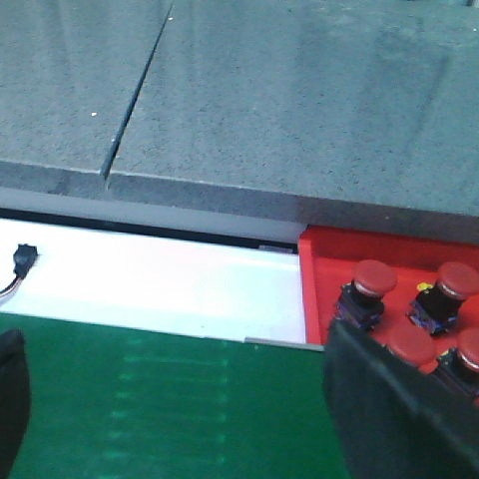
Measure the width of the red button located at 376,278 from the image. Measure in centimeters. Round it. Say it as you would aloud.
Answer: Four centimetres.
What depth would a depth sensor at the camera report for the red button located at 376,278 (centimeters)? Round it. Say it as you would aloud.
Answer: Forty-three centimetres.
How much distance separates the camera from the red tray located at 329,249 (centimeters)? Round it. Say it as you would aloud.
Answer: Fifty-four centimetres.
